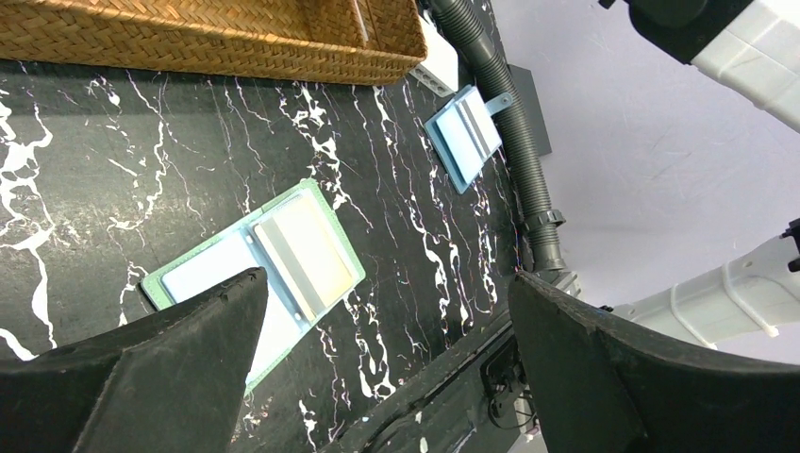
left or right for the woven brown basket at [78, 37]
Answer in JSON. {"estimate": "left"}
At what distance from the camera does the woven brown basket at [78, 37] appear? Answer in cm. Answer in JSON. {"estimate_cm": 21.5}
